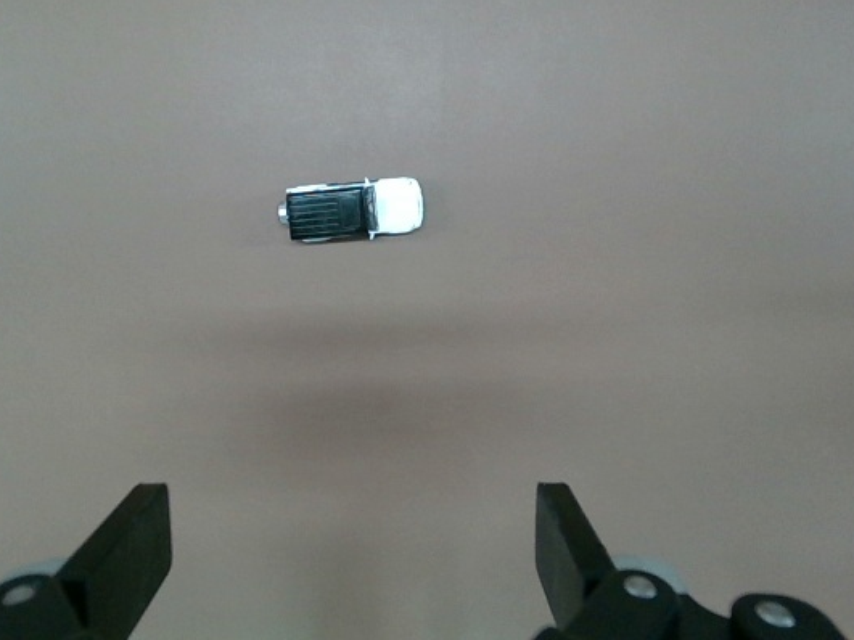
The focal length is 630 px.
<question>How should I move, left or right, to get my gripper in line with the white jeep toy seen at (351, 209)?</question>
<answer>left</answer>
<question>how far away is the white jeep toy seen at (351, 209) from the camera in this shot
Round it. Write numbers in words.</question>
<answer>fifty-seven centimetres</answer>
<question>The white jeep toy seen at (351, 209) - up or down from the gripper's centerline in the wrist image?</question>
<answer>up</answer>
